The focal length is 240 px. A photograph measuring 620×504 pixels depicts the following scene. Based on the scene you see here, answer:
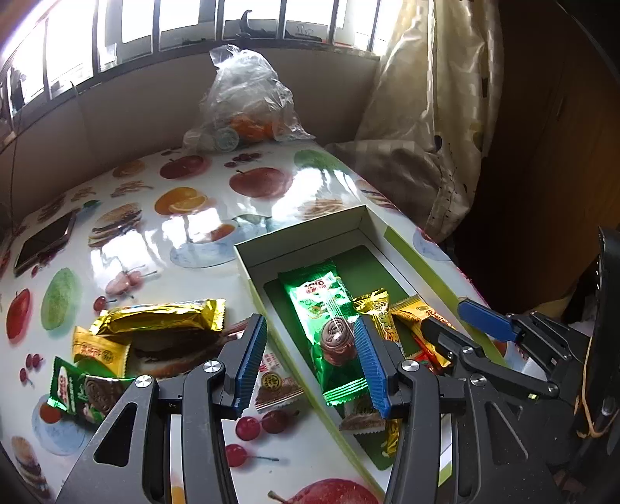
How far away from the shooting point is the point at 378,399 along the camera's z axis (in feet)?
0.237

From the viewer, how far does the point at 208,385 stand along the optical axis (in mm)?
68

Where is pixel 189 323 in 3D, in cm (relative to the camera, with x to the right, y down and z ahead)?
(-9.4, 5.0, 16.6)

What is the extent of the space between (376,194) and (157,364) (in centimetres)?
33.5

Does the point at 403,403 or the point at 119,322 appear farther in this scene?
the point at 119,322

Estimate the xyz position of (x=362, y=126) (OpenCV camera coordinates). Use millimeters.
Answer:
(151, -375, 582)

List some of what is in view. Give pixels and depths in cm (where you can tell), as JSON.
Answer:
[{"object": "open box", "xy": [306, 232], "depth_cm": 22.9}, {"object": "small green pack", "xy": [81, 392]}, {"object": "bench", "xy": [162, 240], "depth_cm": 23.7}, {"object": "green biscuit pack", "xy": [329, 330], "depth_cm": 16.2}, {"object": "small yellow packet", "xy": [98, 351]}, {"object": "gold bar", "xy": [159, 318], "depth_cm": 15.9}]

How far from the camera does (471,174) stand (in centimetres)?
47.8

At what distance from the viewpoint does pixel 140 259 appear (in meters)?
0.217

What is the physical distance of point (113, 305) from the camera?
0.176m

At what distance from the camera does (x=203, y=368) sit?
0.252 ft

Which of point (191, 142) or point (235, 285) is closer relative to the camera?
point (235, 285)

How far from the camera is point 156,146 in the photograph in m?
0.397

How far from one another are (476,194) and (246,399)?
80.3cm

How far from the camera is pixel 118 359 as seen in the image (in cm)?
13.8

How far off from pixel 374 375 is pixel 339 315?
9.4 centimetres

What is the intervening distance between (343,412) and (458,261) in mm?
813

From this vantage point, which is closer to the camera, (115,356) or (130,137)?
(115,356)
